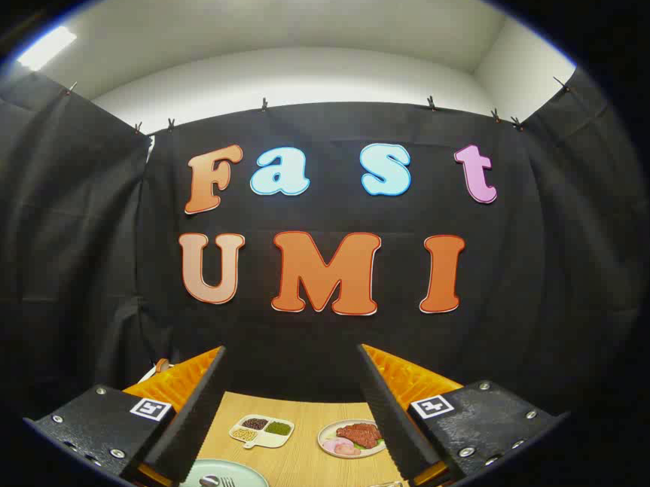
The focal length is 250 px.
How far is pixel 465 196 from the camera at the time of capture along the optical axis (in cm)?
72.9

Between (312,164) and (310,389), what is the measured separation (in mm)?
902

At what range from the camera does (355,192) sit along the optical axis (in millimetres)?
763

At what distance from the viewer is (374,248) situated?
2.437 feet

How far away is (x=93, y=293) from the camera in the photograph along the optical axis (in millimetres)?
631

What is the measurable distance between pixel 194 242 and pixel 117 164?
577mm

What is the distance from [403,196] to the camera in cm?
74.9

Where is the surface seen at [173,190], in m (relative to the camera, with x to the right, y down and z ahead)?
(-0.608, -0.253, 0.848)

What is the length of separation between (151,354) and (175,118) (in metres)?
1.313

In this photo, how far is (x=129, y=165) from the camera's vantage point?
797 mm

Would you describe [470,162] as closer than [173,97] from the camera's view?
Yes

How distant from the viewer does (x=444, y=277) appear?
2.360ft

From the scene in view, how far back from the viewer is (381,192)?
2.478ft

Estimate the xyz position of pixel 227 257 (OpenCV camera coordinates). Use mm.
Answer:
(-334, 53, 797)

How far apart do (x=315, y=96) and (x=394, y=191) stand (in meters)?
0.563

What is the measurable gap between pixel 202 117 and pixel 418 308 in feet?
4.055

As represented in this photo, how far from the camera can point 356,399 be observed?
2.351 ft

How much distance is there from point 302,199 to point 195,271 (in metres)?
0.490

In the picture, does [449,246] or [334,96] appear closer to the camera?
[449,246]

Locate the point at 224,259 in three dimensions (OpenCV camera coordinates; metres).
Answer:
(-0.343, 0.062, 0.797)
